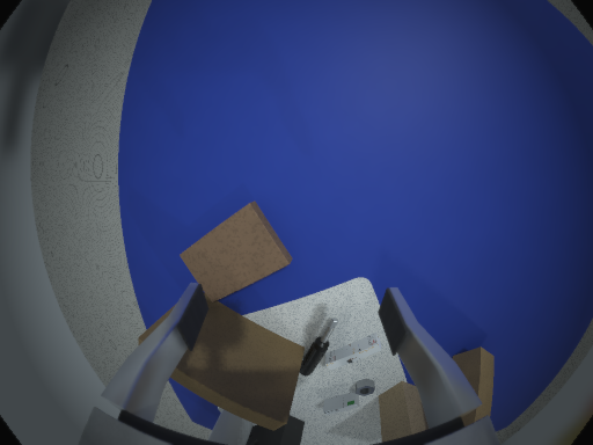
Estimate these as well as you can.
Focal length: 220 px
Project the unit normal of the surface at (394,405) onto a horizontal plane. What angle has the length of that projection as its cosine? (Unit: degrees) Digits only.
0
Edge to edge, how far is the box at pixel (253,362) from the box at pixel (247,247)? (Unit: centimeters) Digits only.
0.6
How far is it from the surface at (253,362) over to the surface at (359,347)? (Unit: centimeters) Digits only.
11.9
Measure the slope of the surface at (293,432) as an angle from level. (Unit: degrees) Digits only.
90
